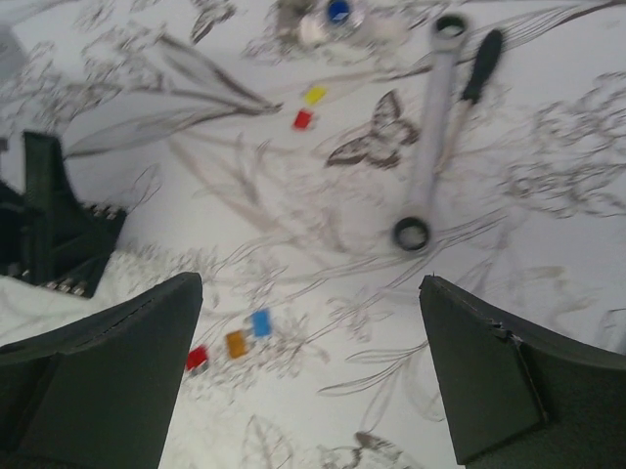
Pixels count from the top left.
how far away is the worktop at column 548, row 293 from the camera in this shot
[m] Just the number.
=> 0.253
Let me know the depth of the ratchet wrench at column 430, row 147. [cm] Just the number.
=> 30.2
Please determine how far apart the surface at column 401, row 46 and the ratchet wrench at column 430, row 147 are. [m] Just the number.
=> 0.116
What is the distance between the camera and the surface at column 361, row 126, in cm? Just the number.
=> 33.0
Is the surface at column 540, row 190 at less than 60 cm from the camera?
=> Yes
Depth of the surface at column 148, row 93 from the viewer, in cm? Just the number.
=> 40.1
